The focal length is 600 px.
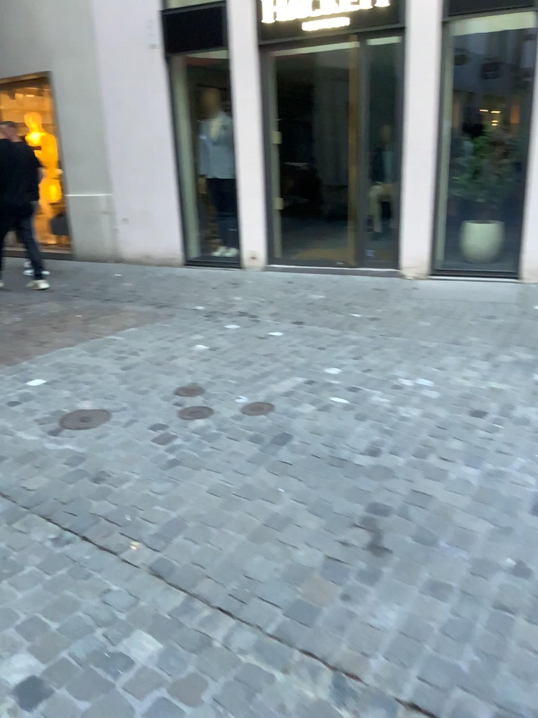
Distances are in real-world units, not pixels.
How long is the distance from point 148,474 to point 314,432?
0.80m

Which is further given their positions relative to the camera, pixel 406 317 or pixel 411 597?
pixel 406 317

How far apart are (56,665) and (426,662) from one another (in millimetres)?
987

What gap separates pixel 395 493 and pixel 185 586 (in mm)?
893

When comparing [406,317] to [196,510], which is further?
[406,317]

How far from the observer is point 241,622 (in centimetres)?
175

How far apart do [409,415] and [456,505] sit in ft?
2.60

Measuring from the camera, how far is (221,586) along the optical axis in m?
1.89

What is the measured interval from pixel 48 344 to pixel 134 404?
1.43 meters

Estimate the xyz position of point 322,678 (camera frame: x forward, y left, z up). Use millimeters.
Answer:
(1559, -142, -853)

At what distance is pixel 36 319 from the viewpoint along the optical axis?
4.98 metres

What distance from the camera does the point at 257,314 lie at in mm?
4949

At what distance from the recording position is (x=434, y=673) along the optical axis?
1547 mm

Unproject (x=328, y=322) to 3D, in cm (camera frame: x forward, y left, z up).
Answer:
(464, -47, 22)

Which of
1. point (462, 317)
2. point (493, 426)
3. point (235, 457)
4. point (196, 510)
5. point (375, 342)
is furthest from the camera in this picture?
point (462, 317)

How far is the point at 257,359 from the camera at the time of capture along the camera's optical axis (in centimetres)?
385

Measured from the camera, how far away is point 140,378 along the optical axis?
361cm

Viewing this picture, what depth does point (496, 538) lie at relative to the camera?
204 cm

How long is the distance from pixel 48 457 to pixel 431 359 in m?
2.33

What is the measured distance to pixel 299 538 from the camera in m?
2.11

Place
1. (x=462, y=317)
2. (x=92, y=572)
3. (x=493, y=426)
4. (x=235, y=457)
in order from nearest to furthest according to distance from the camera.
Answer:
(x=92, y=572) < (x=235, y=457) < (x=493, y=426) < (x=462, y=317)

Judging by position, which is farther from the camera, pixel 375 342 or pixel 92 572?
pixel 375 342

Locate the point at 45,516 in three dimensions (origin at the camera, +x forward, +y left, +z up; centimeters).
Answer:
(228, 85, -63)
